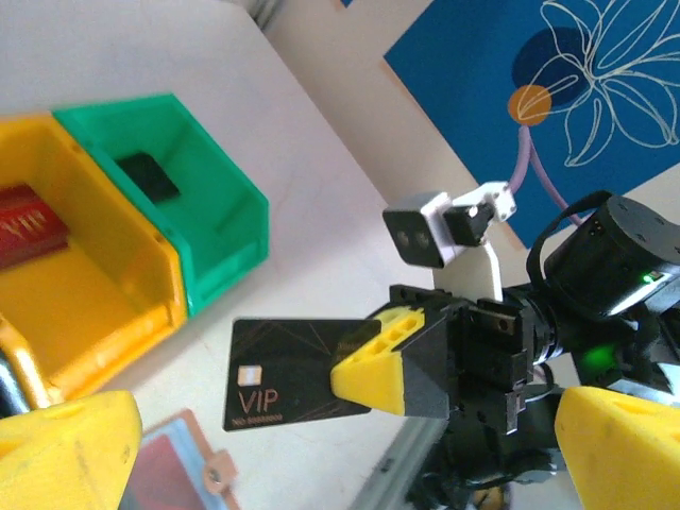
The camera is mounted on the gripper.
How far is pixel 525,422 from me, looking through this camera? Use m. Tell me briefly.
I'd estimate 0.415 metres.

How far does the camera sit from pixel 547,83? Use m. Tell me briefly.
Estimated at 0.620 metres.

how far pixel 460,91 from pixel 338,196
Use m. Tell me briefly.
0.273 metres or so.

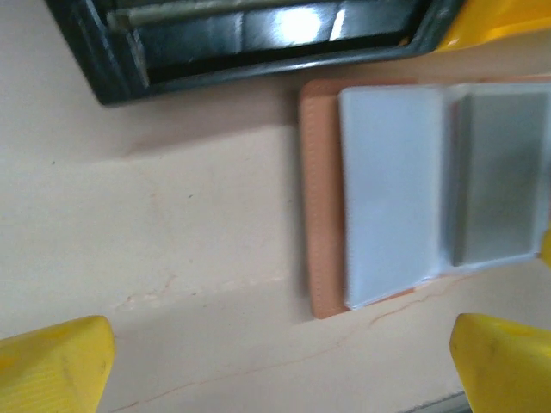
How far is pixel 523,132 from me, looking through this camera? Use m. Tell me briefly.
I'd estimate 0.172 metres.

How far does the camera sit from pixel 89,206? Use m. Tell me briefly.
Estimated at 0.130 metres.

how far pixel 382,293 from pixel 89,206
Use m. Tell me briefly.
0.135 metres or so.

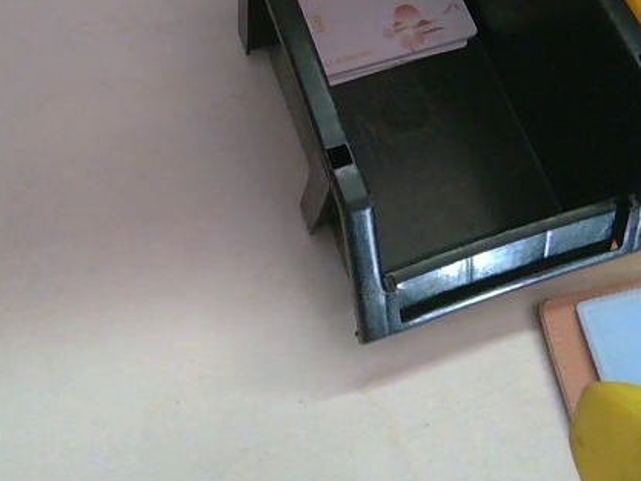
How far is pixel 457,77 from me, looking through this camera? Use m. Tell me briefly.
I'd estimate 0.282 metres.

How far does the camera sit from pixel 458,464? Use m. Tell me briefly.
Estimated at 0.249 metres.

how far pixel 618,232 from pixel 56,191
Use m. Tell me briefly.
0.226 metres or so.

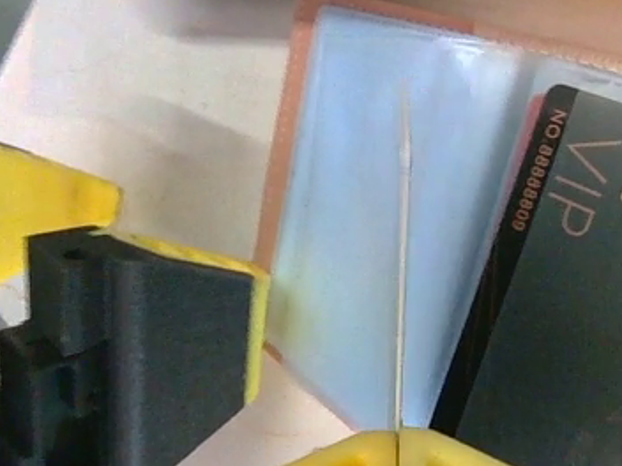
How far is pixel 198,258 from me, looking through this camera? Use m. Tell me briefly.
I'd estimate 0.181 metres.

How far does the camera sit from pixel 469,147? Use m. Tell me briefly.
Estimated at 0.144 metres.

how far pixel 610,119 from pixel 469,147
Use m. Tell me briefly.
0.032 metres or so.

